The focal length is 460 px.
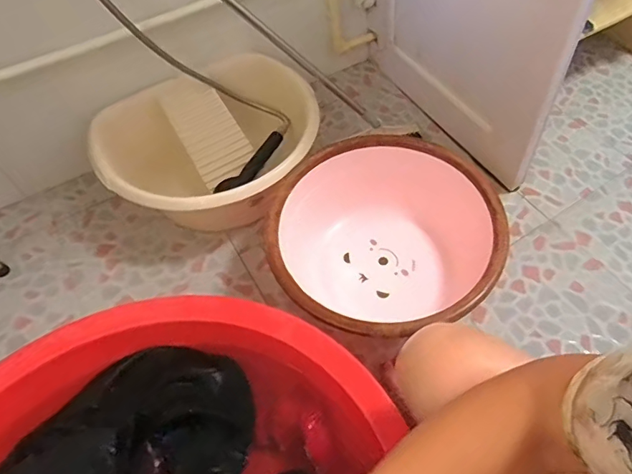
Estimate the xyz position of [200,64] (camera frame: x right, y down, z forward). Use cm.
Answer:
(-25.0, -38.0, 102.4)

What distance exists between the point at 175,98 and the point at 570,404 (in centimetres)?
96.8

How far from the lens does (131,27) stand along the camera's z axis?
869mm

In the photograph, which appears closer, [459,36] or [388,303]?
[388,303]

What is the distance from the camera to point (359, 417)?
2.070 ft

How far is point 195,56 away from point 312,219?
17.49 inches

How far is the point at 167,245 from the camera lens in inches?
39.32

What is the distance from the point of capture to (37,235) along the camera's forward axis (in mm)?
1043

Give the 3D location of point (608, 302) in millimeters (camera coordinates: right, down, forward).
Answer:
(555, 125, 836)

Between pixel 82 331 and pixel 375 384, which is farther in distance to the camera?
pixel 82 331

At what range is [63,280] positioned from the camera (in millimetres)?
984

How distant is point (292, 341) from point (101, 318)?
0.289 m

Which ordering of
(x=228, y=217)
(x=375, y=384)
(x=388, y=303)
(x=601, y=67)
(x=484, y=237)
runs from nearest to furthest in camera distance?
(x=375, y=384), (x=484, y=237), (x=388, y=303), (x=228, y=217), (x=601, y=67)

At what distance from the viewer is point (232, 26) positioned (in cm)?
99.4

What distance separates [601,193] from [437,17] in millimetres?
553

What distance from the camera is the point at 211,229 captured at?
1.001 metres

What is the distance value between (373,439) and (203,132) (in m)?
0.709

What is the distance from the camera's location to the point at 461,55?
1053 mm

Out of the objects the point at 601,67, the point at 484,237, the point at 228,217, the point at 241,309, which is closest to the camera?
the point at 241,309

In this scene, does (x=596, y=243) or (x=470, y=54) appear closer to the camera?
(x=596, y=243)

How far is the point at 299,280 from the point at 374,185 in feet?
0.797

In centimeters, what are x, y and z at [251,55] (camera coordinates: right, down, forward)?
(-14.3, -41.0, 103.6)

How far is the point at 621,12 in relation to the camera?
3.655 feet
